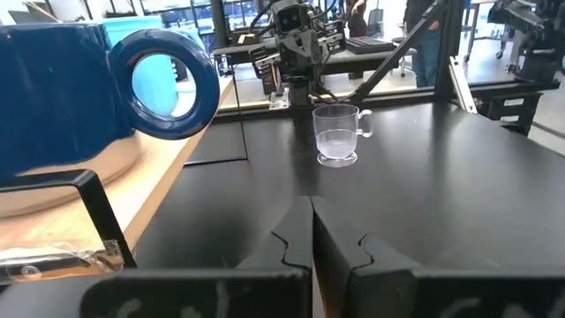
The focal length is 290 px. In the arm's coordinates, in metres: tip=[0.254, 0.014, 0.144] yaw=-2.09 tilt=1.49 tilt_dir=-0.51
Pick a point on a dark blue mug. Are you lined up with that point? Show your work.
Dark blue mug: at (98, 88)
Where the gripper would land, going straight down: below the image
Offset right in the image ≈ -0.106 m
Offset up in the image ≈ 0.062 m
Image right, in the arm's axes = (cos(yaw), sin(yaw)) = (cos(-2.09), sin(-2.09)) = (-0.496, -0.868)
Image up, in the arm's axes = (-sin(yaw), cos(yaw)) = (0.868, -0.496)
Move = offset right × image right + offset up × image up = -0.106 × (-0.496, -0.868) + 0.062 × (0.868, -0.496) = (0.106, 0.061) m
Goal = tip + move = (0.254, 0.014) + (0.106, 0.061) = (0.360, 0.075) m
Length of the move = √(0.106² + 0.061²) = 0.122 m
Lined up (within 0.02 m)? 0.122 ≥ 0.02, so no
